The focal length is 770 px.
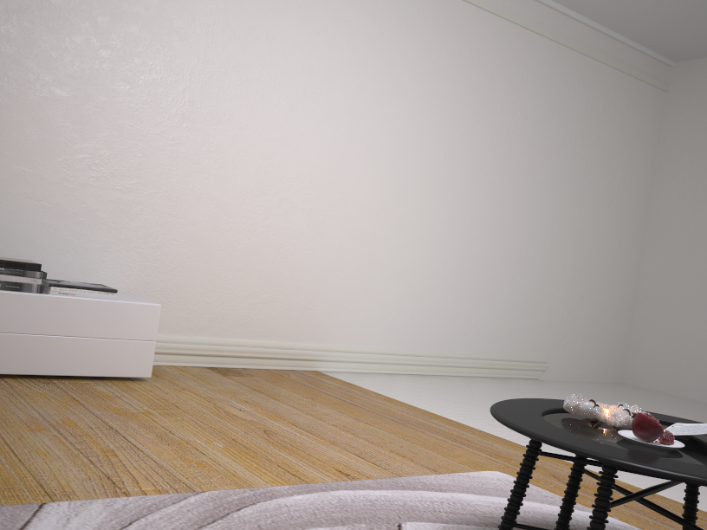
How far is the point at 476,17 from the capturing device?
5986 millimetres

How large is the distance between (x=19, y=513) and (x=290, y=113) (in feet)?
11.5

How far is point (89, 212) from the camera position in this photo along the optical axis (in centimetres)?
439

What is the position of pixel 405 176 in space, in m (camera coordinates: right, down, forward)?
(0.38, -0.66, 5.71)

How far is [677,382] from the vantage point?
23.4ft

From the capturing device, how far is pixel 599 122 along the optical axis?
22.9ft

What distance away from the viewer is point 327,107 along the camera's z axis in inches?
207

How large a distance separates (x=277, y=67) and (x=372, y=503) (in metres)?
3.27

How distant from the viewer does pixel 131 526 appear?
2067 mm

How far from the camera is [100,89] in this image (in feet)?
14.3

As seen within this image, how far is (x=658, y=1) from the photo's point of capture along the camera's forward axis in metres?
6.08

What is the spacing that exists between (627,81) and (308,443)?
5.39m

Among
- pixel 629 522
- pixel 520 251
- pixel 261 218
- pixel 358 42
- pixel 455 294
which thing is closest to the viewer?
pixel 629 522

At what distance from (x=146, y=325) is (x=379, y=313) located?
6.70 feet

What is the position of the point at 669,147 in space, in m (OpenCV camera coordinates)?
(3.09, -1.15, 7.47)

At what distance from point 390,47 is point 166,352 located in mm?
2657

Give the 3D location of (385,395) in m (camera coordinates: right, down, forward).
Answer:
(0.20, 0.83, 4.85)

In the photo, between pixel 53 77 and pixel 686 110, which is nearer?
pixel 53 77

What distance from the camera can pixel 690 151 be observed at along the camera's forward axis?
7.28m

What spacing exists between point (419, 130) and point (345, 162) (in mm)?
729

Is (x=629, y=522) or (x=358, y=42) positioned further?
(x=358, y=42)

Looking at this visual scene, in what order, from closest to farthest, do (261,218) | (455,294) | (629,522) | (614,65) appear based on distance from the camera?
(629,522) < (261,218) < (455,294) < (614,65)

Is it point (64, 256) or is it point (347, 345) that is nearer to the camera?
point (64, 256)
